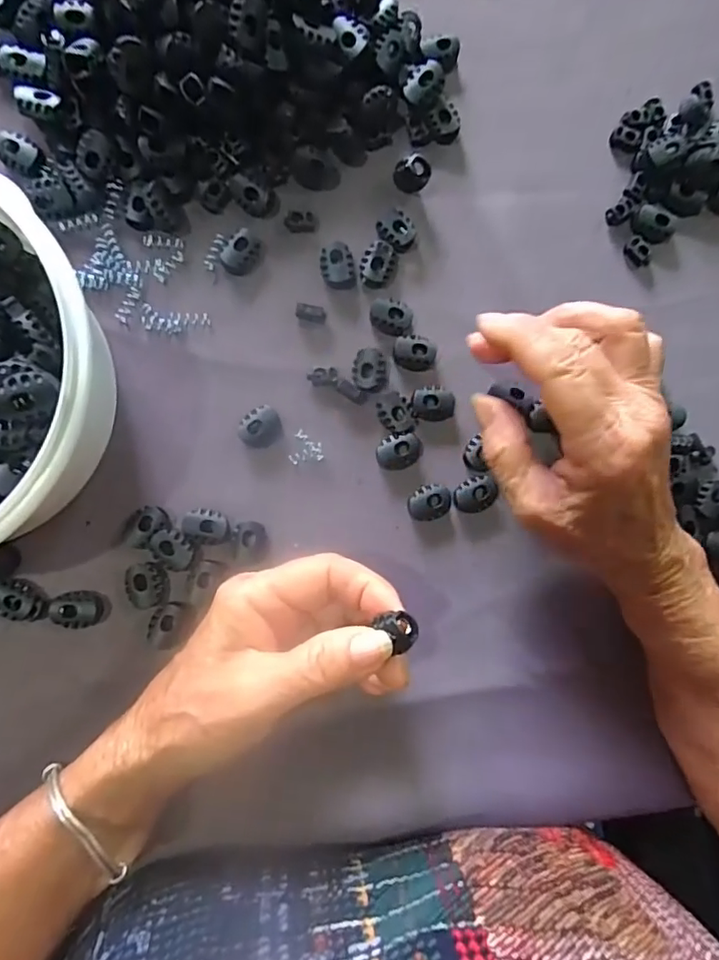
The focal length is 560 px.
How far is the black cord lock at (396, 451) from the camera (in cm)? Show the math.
Edge pixels: (375, 451), (422, 451)
Real size ≈ 2.4 cm
Size in the image = 422 - 375 = 47 px
Distance from the camera = focal length × real size / size in the image = 560 × 2.4 / 47 = 28.6 cm
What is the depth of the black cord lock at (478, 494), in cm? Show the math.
Edge pixels: (453, 494), (498, 494)
Real size ≈ 2.4 cm
Size in the image = 498 - 453 = 45 px
Distance from the camera = focal length × real size / size in the image = 560 × 2.4 / 45 = 29.9 cm
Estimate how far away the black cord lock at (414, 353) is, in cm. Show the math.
Edge pixels: (392, 353), (437, 353)
Real size ≈ 2.3 cm
Size in the image = 437 - 392 = 45 px
Distance from the camera = focal length × real size / size in the image = 560 × 2.3 / 45 = 28.6 cm
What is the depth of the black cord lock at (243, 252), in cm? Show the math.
Edge pixels: (256, 236), (226, 271)
Real size ≈ 2.4 cm
Size in the image = √((256 - 226)² + (271 - 236)²) = 46 px
Distance from the camera = focal length × real size / size in the image = 560 × 2.4 / 46 = 29.2 cm
